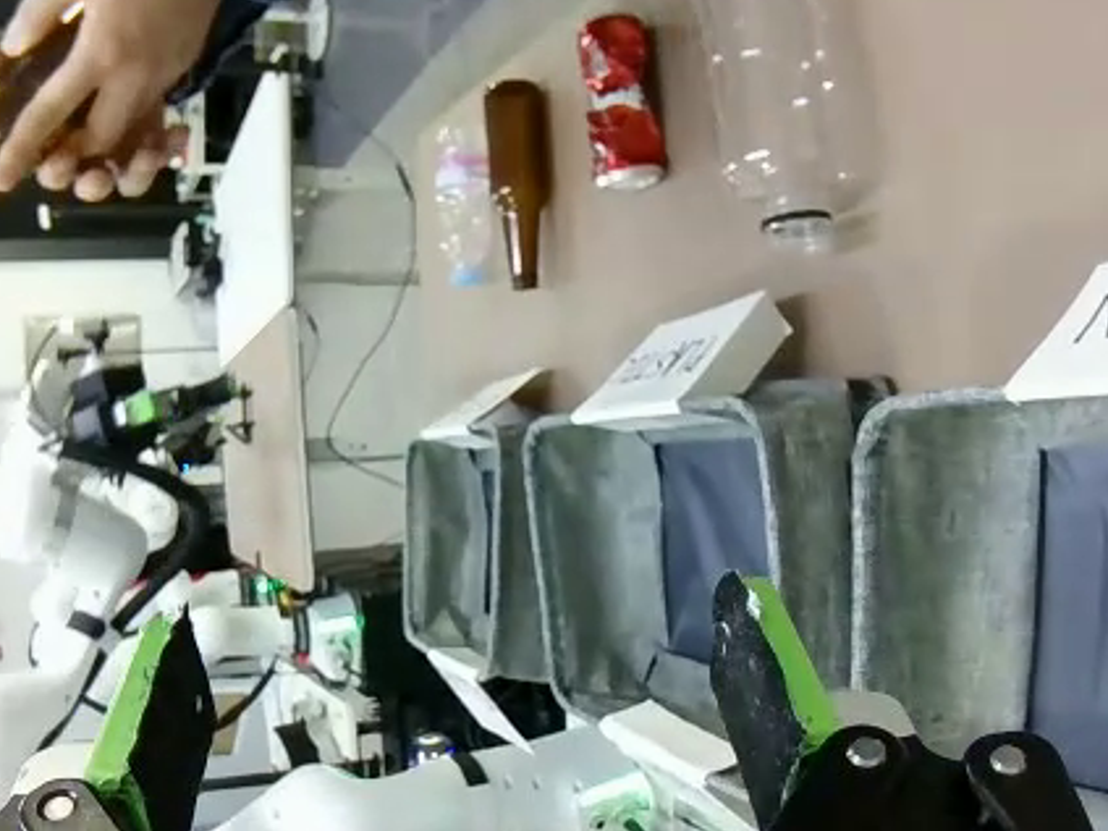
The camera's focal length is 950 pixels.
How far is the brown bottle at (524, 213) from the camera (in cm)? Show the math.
Actual span ≈ 20.0 cm
Endpoints: (512, 81), (532, 287)
Span in pixels = sqrt((532 - 512)^2 + (287 - 81)^2) = 207 px
Depth = focal length * actual span / span in pixels = 950 * 20.0 / 207 = 91.8 cm
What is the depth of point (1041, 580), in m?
0.383
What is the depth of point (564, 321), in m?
0.848
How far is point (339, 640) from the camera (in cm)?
205.4
